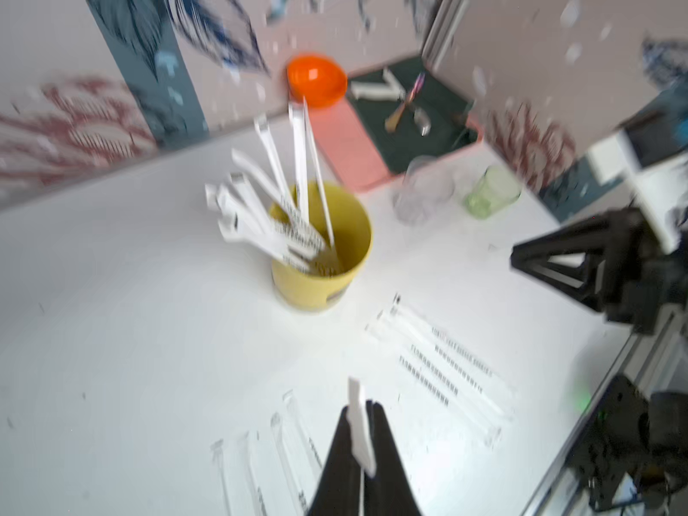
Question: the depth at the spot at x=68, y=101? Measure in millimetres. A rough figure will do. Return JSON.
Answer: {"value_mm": 412}

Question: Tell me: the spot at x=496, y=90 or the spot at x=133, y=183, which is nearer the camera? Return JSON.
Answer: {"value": "spot at x=133, y=183"}

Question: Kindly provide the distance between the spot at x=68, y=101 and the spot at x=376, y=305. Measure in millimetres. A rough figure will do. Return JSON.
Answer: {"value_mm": 502}

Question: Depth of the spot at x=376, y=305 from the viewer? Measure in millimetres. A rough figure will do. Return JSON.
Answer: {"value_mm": 457}

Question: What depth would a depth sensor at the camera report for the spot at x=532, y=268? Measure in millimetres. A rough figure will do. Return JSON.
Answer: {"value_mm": 265}

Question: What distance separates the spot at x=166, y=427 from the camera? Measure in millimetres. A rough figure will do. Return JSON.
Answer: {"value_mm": 356}

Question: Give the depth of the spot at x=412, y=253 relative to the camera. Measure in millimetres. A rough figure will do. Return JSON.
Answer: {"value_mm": 505}

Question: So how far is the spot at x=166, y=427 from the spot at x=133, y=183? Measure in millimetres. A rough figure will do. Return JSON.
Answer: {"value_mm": 333}

